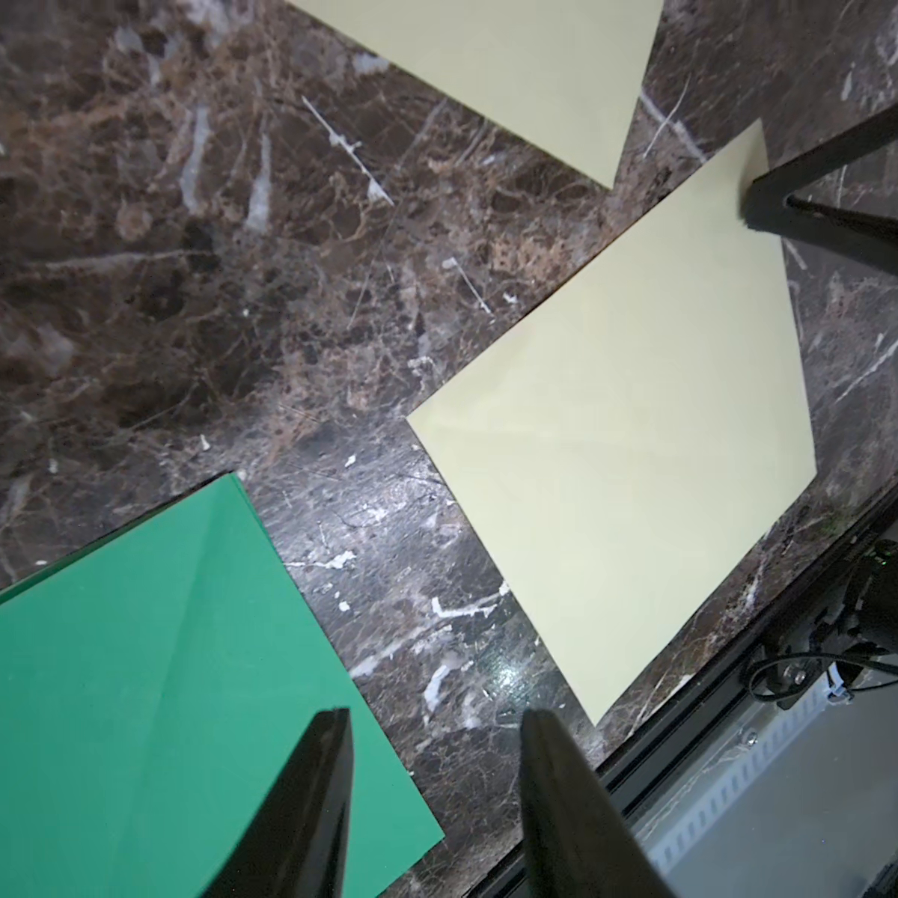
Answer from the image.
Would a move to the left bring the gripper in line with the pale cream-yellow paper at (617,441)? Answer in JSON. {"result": false}
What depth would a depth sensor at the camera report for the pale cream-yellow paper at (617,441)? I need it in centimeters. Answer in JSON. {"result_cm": 22.3}
